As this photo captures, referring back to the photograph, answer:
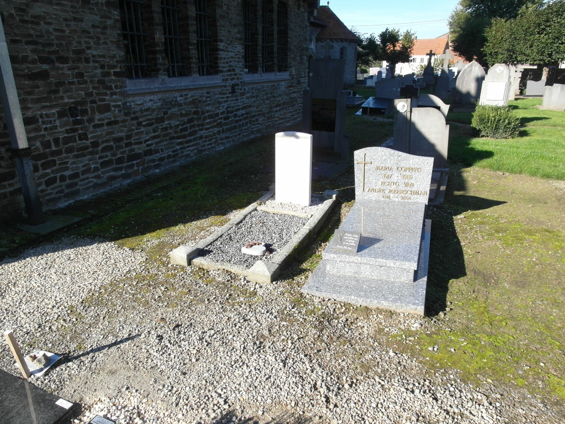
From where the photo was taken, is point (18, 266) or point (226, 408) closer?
point (226, 408)

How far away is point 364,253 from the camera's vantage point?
4531 mm

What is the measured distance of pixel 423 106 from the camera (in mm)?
10945

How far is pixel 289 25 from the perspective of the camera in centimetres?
1470

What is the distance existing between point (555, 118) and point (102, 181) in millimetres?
16795

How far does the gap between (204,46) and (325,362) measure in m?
9.69

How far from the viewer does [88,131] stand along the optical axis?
23.6ft

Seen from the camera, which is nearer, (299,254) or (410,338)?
(410,338)

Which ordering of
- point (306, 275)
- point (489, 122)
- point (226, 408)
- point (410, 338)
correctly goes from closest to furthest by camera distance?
1. point (226, 408)
2. point (410, 338)
3. point (306, 275)
4. point (489, 122)

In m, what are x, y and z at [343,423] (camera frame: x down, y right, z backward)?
(1.53, 0.44, -2.80)

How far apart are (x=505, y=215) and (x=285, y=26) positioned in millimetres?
11302

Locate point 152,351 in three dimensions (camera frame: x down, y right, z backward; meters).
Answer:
(1.27, -1.19, -3.53)

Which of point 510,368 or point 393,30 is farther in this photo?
point 393,30

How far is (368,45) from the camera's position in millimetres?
41875

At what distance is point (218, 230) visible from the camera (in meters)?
5.85

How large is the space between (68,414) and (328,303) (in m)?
2.55

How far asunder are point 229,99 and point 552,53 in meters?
22.3

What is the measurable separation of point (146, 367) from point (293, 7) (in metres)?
14.8

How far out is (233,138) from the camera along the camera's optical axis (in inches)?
481

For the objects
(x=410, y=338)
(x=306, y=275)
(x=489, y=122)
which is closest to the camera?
(x=410, y=338)

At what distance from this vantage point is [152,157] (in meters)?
8.90

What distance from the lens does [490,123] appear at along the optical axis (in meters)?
12.3

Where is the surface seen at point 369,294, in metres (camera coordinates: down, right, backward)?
(0.91, 0.96, -4.26)
